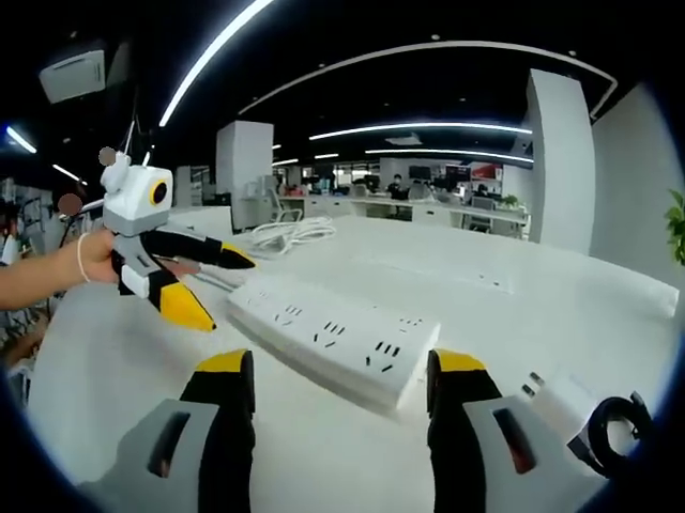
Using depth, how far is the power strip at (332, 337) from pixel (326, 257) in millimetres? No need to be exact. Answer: approximately 291 mm
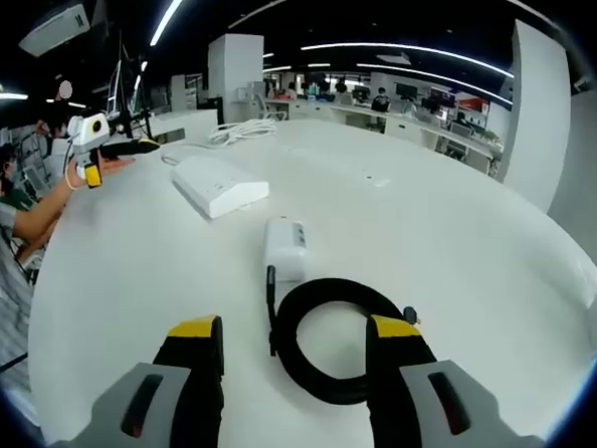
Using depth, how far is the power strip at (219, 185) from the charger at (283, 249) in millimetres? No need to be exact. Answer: approximately 159 mm
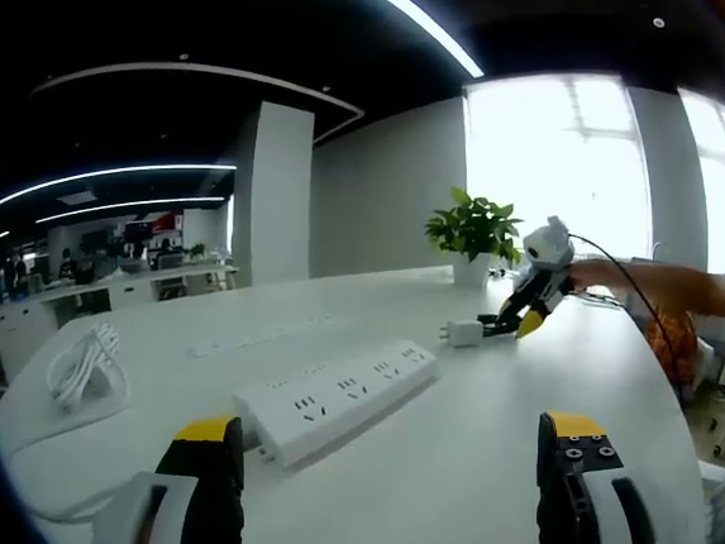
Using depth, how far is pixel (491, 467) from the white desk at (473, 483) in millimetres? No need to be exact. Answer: approximately 22 mm
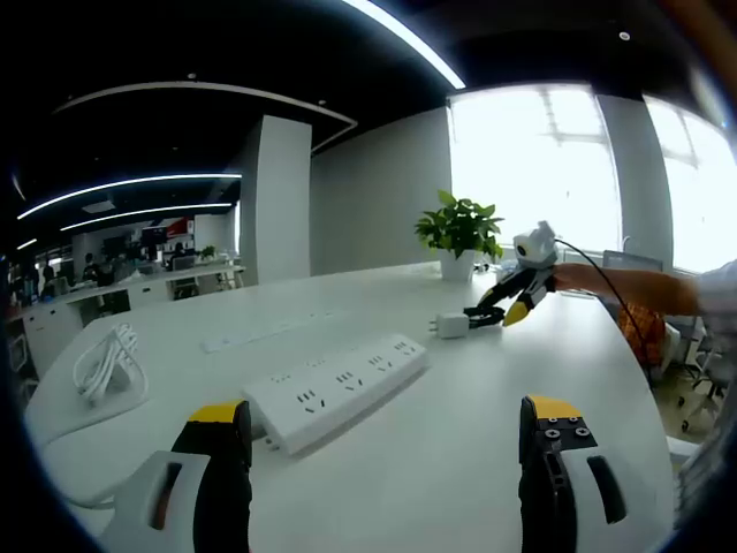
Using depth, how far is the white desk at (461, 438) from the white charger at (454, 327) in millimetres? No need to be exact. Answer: approximately 224 mm
